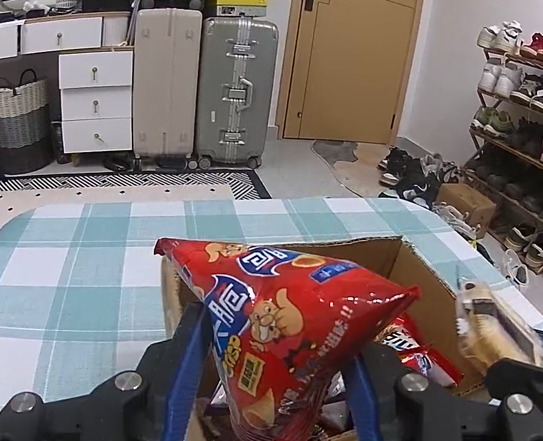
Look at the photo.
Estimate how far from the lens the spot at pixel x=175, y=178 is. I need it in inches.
Estimated at 78.1 inches.
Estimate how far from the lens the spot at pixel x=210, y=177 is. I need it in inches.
Estimated at 80.7 inches.
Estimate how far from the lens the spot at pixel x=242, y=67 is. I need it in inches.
Estimated at 70.1 inches.
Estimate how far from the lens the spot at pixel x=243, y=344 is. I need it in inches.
Estimated at 3.9 inches.
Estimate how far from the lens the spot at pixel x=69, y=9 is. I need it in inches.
Estimated at 62.5 inches.
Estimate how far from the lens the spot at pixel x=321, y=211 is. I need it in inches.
Estimated at 27.2 inches.
